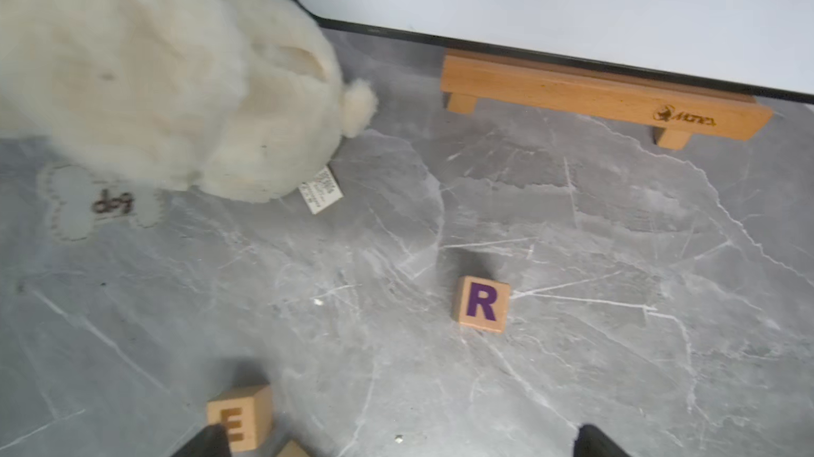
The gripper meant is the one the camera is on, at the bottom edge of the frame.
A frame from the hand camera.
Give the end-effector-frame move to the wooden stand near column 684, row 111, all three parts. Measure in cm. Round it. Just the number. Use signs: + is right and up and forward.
+16, +6, +16
